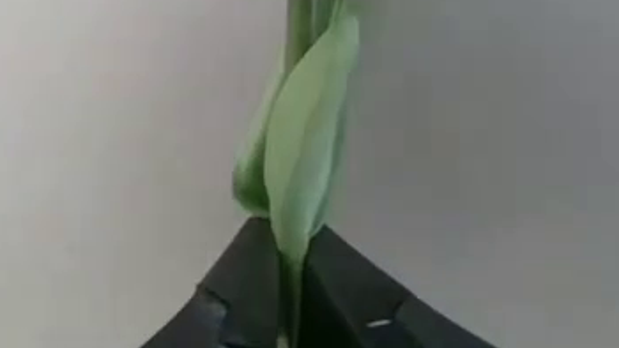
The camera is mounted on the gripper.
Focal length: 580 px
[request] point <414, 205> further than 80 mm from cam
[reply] Yes.
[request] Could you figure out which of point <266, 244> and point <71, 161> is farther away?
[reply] Point <71, 161>.
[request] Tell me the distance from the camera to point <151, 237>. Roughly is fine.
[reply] Approximately 157 mm.
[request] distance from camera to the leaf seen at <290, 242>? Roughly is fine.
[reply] Approximately 93 mm.
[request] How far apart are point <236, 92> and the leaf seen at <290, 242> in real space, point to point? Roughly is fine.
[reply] Approximately 56 mm.
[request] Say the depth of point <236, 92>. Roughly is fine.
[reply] Approximately 137 mm.
